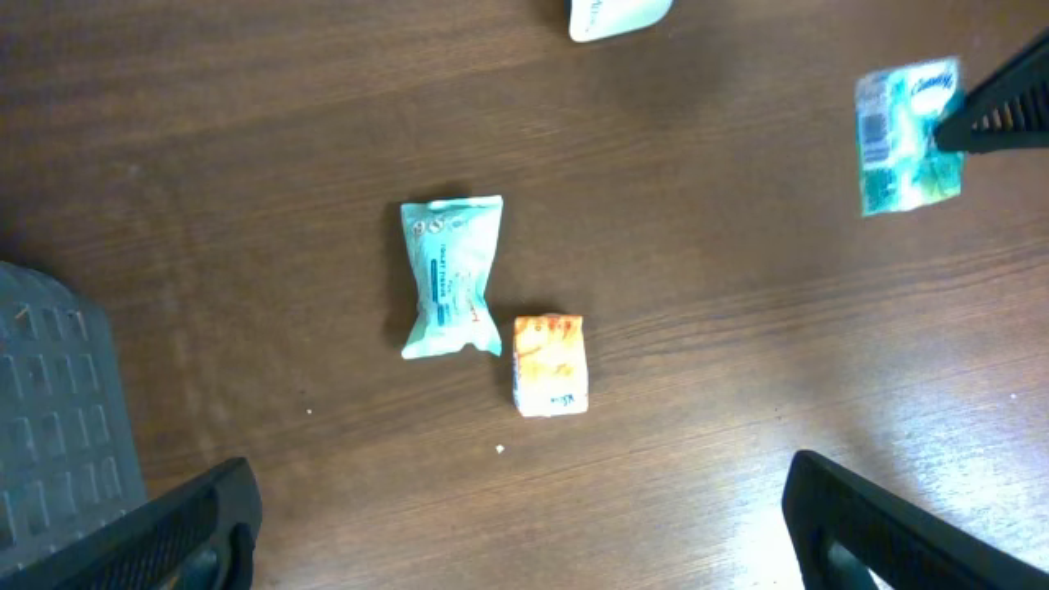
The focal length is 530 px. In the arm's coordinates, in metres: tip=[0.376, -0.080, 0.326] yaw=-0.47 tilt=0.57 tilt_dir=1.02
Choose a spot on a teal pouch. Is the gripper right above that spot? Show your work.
Teal pouch: pixel (449, 226)
Spot straight below the gripper: (502, 384)
Gap right in the picture ≈ -0.041 m
Gap up in the picture ≈ 0.116 m
Picture right, in the arm's axes = (cos(yaw), sin(yaw)) = (cos(-0.47), sin(-0.47)) = (0.892, -0.453)
Picture up, in the arm's axes = (-sin(yaw), cos(yaw)) = (0.453, 0.892)
Move = gap right × picture right + gap up × picture up = -0.041 × (0.892, -0.453) + 0.116 × (0.453, 0.892) = (0.016, 0.122) m
New position = tip + move = (0.376, -0.080) + (0.016, 0.122) = (0.392, 0.042) m
Length of the move = √(0.016² + 0.122²) = 0.123 m
Lined up (within 0.02 m)? 0.123 ≥ 0.02, so no
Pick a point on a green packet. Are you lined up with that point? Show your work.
Green packet: pixel (908, 95)
Spot straight below the gripper: (502, 384)
Gap right in the picture ≈ 0.215 m
Gap up in the picture ≈ 0.164 m
Picture right, in the arm's axes = (cos(yaw), sin(yaw)) = (cos(-0.47), sin(-0.47)) = (0.892, -0.453)
Picture up, in the arm's axes = (-sin(yaw), cos(yaw)) = (0.453, 0.892)
Move = gap right × picture right + gap up × picture up = 0.215 × (0.892, -0.453) + 0.164 × (0.453, 0.892) = (0.266, 0.049) m
New position = tip + move = (0.376, -0.080) + (0.266, 0.049) = (0.642, -0.031) m
Length of the move = √(0.266² + 0.049²) = 0.270 m
Lined up (within 0.02 m)? 0.270 ≥ 0.02, so no
